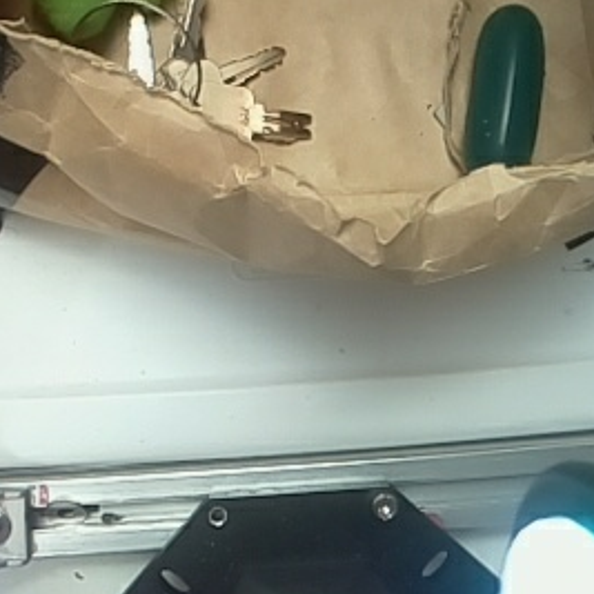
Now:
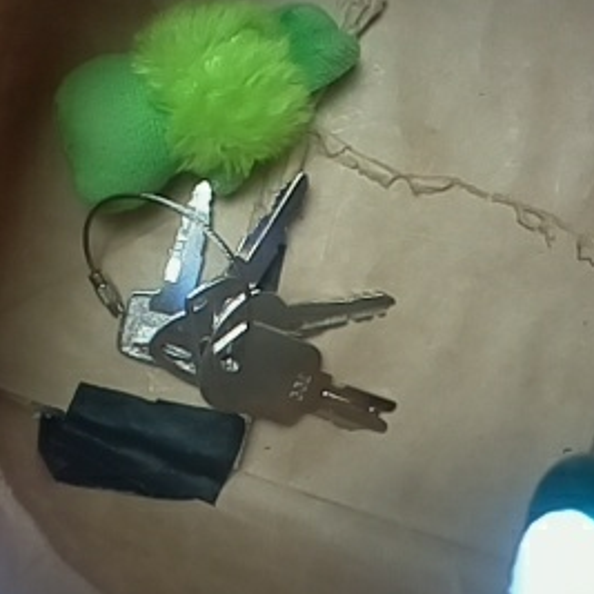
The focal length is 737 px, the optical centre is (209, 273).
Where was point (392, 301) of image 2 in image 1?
[284, 51]
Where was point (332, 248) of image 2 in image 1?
[233, 30]
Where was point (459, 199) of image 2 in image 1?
out of view
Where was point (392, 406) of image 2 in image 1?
[309, 117]
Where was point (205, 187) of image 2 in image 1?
[137, 16]
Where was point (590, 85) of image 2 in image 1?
out of view
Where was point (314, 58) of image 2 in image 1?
out of view
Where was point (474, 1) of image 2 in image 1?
out of view
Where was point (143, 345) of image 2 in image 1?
hidden
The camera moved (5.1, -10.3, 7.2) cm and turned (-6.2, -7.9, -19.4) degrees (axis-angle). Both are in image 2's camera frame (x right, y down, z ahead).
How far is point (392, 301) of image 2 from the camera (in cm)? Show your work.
Match in image 1: (284, 51)
Lens distortion: small
Without the rotation = (284, 51) rotated by (6.2, 7.9, 19.4) degrees = (481, 12)
Shift in y = 12 - 301 = -289 px
Pixels from centre = 12 - 273 = -261 px
Depth = (focal length × move down - pixels from centre × move ahead) / shift = (737 × (-10.3) - (-261) × 7.2) / (-289) = (-7591.1 - (-1879.2)) / (-289) = -5711.9 / (-289) = 19.8 cm
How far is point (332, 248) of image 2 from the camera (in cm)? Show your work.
Match in image 1: (233, 30)
Lens distortion: small
Without the rotation = (233, 30) rotated by (6.2, 7.9, 19.4) degrees = (436, -26)
Shift in y = -26 - 248 = -274 px
Pixels from centre = -26 - 273 = -299 px
Depth = (focal length × move down - pixels from centre × move ahead) / shift = (737 × (-10.3) - (-299) × 7.2) / (-274) = (-7591.1 - (-2152.8)) / (-274) = -5438.3 / (-274) = 19.8 cm
